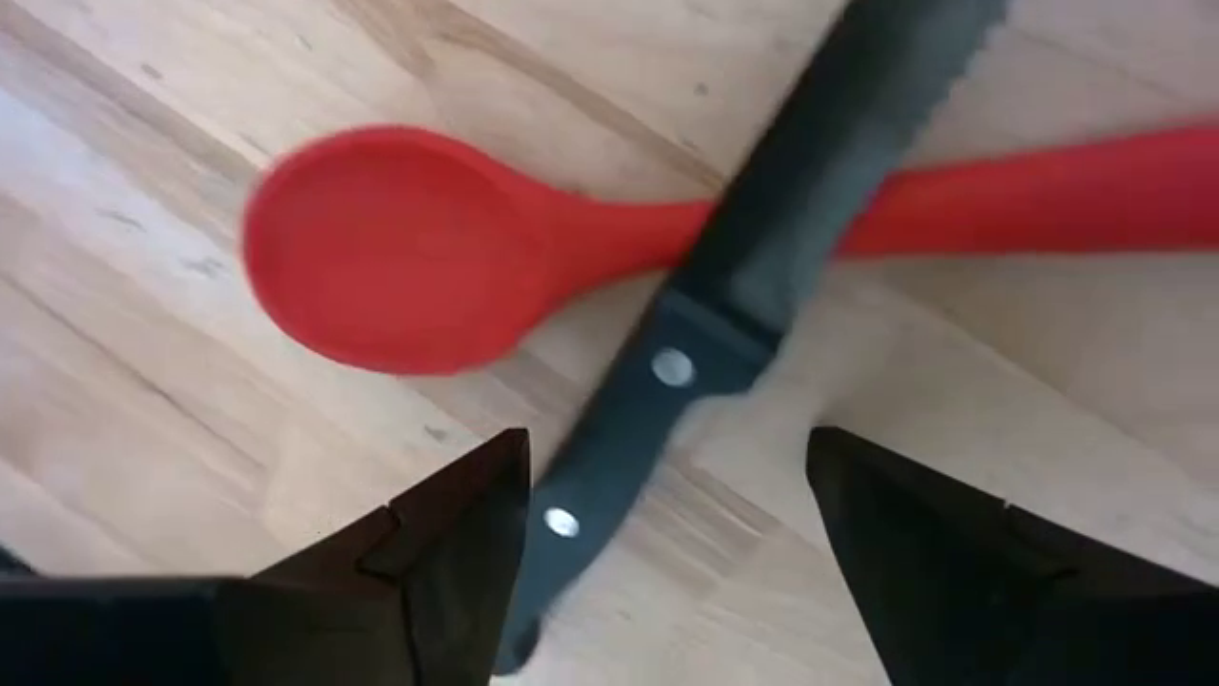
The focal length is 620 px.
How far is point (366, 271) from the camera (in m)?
0.093
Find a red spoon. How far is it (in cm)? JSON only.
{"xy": [421, 250], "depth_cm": 9.1}
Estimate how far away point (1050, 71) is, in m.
0.069
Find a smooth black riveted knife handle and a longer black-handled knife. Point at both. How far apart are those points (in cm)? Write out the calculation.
Smooth black riveted knife handle: pixel (688, 361), depth ≈ 8.7 cm
Longer black-handled knife: pixel (890, 58), depth ≈ 6.9 cm
Difference across the image ≈ 4.1 cm
Depth difference = 8.7 - 6.9 = 1.8 cm
Distance = √(difference across the image² + depth difference²) = √(4.1² + 1.8²) = 4.5 cm
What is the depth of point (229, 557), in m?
0.133
